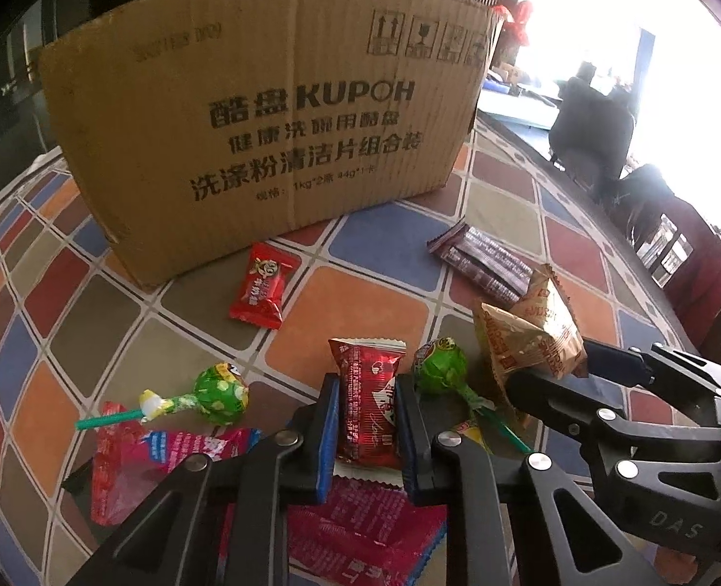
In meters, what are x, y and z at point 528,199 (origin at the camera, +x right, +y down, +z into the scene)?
(0.158, -0.091, 0.243)

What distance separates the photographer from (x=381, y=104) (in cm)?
13.2

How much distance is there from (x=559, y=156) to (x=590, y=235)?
4.067ft

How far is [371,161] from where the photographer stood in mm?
164

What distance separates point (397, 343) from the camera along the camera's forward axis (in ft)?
0.429

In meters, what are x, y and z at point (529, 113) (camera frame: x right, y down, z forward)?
(1.550, -1.693, 2.096)

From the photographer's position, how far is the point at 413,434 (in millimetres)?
80

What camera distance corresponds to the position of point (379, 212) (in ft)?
0.665

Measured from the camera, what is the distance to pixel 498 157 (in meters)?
0.285

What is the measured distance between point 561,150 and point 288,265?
1.463 meters

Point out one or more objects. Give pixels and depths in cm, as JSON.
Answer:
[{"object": "big pink wrapper", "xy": [365, 535], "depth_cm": 8.3}, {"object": "small red packet", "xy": [367, 404], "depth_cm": 10.6}, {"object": "checked tablecloth", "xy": [370, 296], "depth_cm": 16.2}]

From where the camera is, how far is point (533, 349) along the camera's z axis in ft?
0.336

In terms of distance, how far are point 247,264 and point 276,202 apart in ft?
0.131

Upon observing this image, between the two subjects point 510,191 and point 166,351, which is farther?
point 510,191

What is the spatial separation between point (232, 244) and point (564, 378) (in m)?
0.177

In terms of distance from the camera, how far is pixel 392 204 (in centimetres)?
20.9

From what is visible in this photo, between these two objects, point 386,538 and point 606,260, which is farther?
point 606,260

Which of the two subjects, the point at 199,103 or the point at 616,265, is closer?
the point at 199,103
